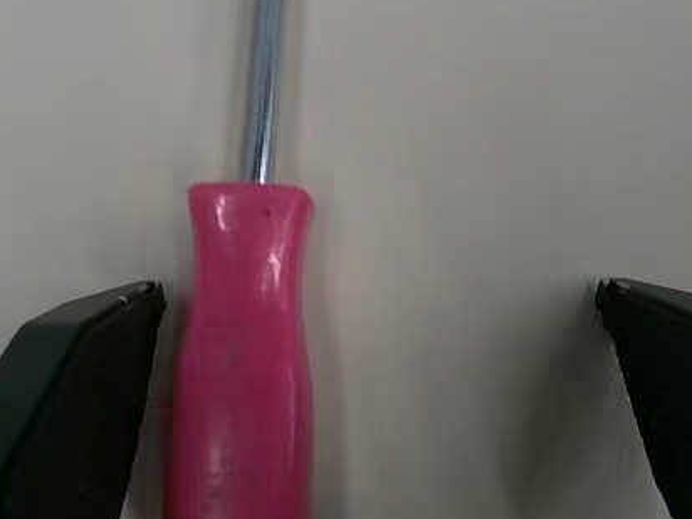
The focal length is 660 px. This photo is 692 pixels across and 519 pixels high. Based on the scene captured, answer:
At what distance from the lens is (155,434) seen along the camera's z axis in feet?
0.33

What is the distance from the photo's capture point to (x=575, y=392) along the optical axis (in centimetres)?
10.1

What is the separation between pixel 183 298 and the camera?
0.344 ft

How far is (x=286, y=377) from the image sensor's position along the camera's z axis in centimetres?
9.0

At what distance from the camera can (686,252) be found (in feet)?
0.35

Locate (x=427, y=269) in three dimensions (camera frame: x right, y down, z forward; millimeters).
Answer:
(13, 1, 106)

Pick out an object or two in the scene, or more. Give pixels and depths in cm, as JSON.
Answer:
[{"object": "screwdriver", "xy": [241, 397], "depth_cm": 8.7}]

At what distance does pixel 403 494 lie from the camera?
100 mm

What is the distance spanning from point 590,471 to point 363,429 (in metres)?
0.03

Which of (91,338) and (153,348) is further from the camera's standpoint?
(153,348)

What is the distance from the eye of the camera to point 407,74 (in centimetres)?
11.0

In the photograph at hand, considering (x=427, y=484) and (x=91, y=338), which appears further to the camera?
(x=427, y=484)

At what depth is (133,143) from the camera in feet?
0.36

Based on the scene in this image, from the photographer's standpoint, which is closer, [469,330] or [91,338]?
[91,338]

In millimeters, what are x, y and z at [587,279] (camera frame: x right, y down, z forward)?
(38, 3, 105)

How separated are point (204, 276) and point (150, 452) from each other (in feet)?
0.10

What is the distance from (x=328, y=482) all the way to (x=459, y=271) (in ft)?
0.13
